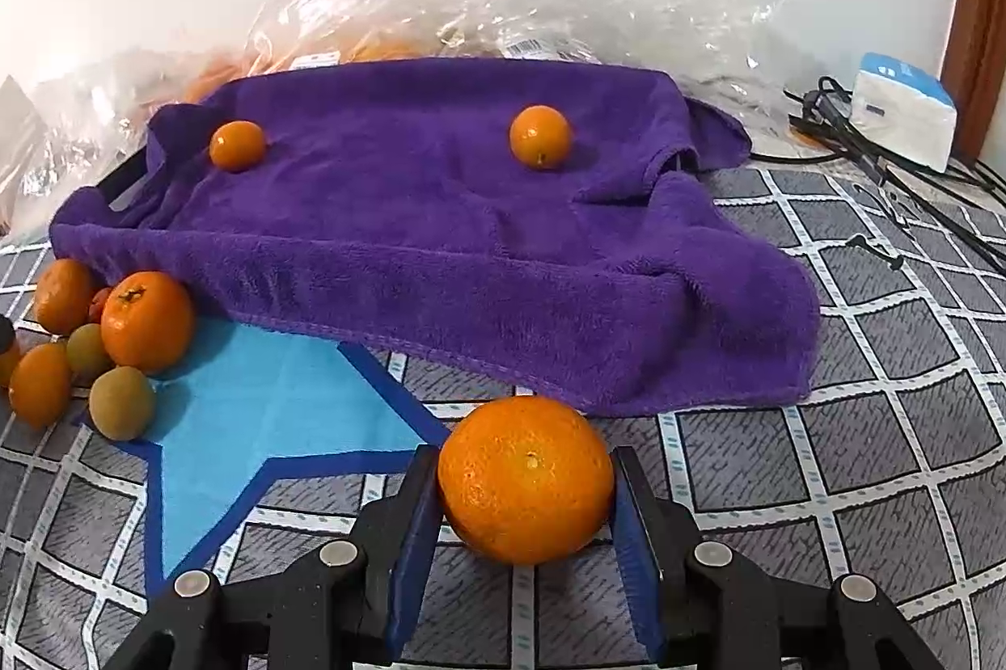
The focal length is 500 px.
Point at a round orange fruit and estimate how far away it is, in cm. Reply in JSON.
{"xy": [526, 477], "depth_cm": 9.6}
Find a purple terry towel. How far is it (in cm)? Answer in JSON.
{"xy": [387, 221], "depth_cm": 21.1}
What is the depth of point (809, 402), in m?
0.143
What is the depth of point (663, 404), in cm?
14.4
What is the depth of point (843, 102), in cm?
37.1
